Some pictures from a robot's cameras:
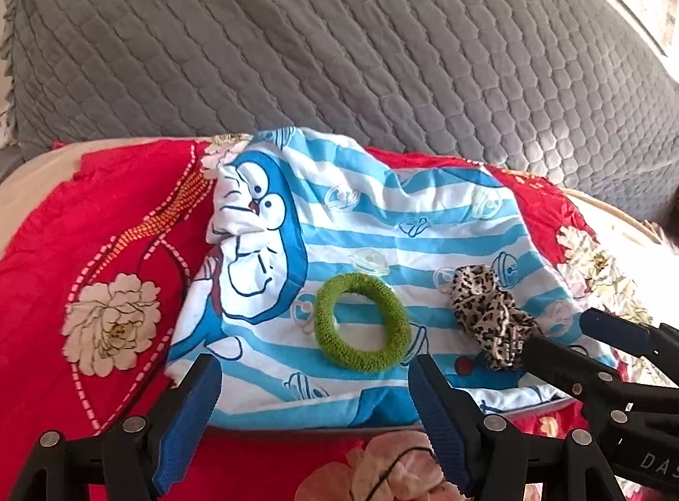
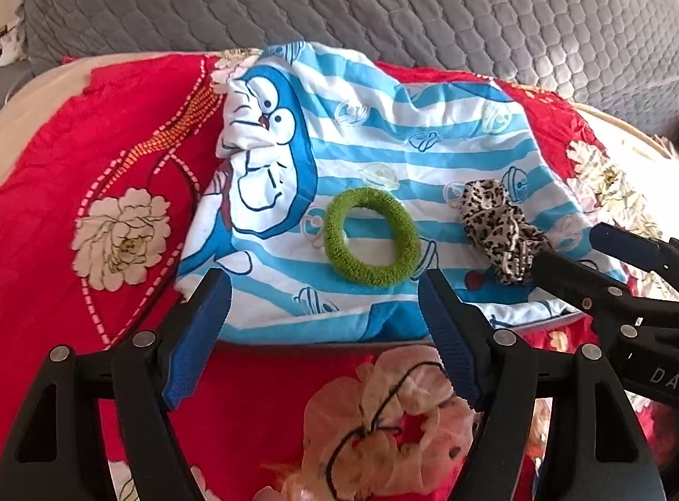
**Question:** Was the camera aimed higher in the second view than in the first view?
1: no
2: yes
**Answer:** 1: no

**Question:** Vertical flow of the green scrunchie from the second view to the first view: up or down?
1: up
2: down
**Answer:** 2: down

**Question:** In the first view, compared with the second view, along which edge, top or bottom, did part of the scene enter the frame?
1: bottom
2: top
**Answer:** 2: top

